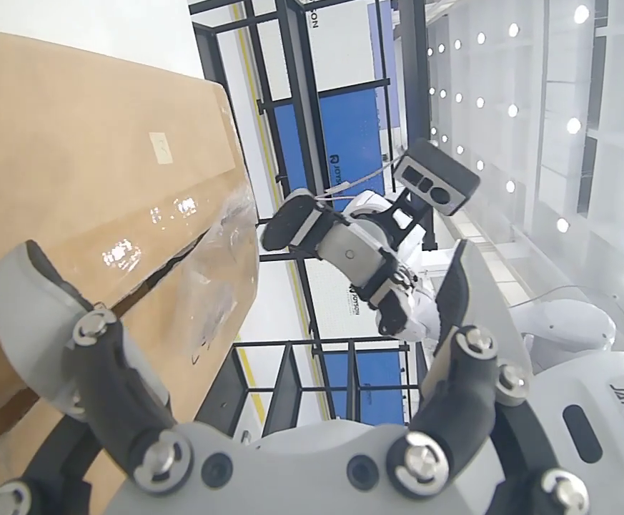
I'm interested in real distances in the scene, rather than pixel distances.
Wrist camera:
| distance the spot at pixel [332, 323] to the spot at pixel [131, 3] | 3.55 m |
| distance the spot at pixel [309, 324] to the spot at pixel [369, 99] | 2.31 m |
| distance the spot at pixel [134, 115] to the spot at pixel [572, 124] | 5.40 m |
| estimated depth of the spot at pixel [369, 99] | 2.81 m |
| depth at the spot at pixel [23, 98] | 0.11 m |
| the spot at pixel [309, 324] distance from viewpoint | 3.76 m |
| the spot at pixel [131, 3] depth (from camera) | 0.42 m |
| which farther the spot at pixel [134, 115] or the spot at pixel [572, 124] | the spot at pixel [572, 124] |
